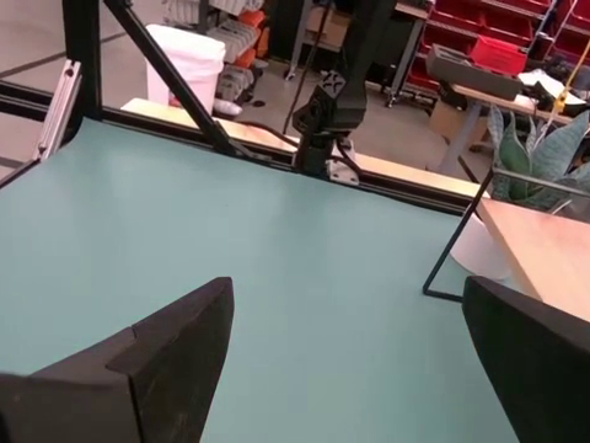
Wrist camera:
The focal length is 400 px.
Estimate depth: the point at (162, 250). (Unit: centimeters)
Its depth is about 44 centimeters.
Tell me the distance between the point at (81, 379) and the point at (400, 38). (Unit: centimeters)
Estimated: 417 centimeters.
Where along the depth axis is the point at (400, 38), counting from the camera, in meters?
Around 3.71 meters.
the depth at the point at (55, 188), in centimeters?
I'd say 48 centimeters.
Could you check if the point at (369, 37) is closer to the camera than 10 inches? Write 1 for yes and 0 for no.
0
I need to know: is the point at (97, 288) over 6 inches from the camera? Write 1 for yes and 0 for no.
1
